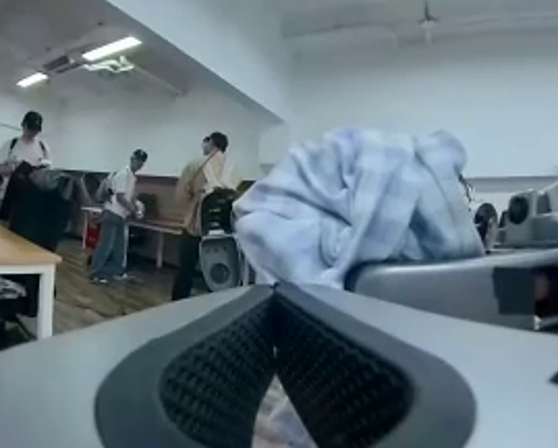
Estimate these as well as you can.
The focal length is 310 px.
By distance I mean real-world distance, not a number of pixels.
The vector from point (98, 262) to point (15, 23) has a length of 3.38 meters.
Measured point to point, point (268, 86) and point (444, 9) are 1.93 meters apart.
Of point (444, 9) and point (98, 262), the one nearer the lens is point (444, 9).
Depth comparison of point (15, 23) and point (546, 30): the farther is point (15, 23).
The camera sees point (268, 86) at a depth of 2.81 meters.
